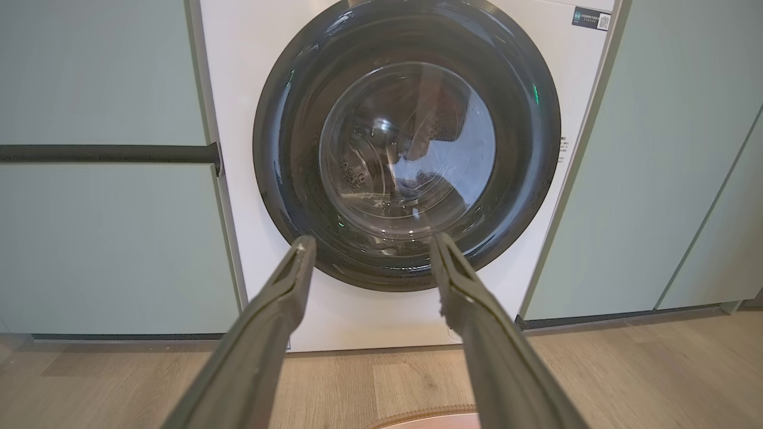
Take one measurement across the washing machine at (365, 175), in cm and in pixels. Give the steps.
True span: about 60.3 cm
Edge pixels: (225, 175), (565, 175)
Span in pixels = 565 - 225 = 340 px
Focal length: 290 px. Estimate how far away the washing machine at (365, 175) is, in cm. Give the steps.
Depth = focal length * true span / span in pixels = 290 * 60.3 / 340 = 51.4 cm
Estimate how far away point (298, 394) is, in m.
0.603
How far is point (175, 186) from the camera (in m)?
0.475
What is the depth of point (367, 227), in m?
0.541
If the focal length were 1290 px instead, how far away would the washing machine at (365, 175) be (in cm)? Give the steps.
Depth = focal length * true span / span in pixels = 1290 * 60.3 / 340 = 228.8 cm
